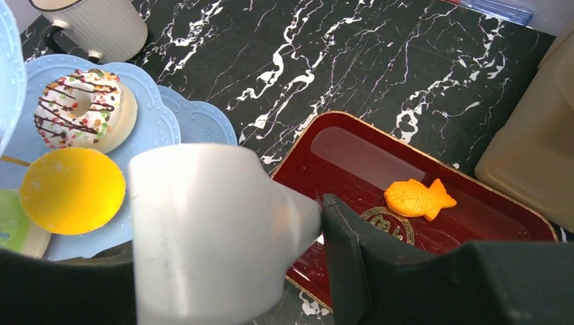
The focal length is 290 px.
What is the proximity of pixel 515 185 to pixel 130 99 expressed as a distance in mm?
320

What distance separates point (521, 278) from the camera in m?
0.031

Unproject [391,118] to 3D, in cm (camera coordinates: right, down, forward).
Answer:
(11.3, -5.1, 31.8)

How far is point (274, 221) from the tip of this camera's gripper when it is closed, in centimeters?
6.8

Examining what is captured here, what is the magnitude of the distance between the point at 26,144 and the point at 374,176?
0.976 feet

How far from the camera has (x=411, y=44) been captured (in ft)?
1.137

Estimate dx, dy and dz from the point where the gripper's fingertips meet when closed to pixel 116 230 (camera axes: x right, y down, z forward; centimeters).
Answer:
(-10.9, 2.7, 5.0)

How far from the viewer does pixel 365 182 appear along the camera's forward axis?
29.5cm

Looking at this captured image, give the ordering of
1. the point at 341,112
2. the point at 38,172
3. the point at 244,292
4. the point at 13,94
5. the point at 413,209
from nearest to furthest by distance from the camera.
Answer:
the point at 244,292 → the point at 13,94 → the point at 38,172 → the point at 413,209 → the point at 341,112

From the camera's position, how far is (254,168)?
0.076 meters

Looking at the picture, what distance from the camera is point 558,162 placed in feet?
0.619

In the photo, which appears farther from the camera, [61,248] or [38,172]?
[61,248]

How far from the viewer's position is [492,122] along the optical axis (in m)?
0.301

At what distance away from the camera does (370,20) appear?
367 millimetres

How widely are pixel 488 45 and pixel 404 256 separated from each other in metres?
0.372

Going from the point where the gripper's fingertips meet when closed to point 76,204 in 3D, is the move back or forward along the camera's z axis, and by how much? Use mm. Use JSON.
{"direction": "forward", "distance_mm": 37}

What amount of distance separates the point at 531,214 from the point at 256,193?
28.5 cm

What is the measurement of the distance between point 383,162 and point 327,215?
0.199 metres

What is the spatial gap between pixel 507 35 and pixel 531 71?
0.052 metres

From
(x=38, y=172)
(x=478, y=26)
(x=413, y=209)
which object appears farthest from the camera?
(x=478, y=26)

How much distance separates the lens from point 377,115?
12.66 inches

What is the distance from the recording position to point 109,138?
0.214 metres

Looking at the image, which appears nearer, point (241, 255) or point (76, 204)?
point (241, 255)

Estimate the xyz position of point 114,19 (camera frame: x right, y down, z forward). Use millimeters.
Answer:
(-207, -174, 346)

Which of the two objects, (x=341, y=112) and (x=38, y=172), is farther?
(x=341, y=112)

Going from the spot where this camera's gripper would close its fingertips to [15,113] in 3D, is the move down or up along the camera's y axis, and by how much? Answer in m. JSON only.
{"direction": "up", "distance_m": 0.039}

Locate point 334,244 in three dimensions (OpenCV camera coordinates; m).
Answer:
(0.017, 0.028, 0.104)
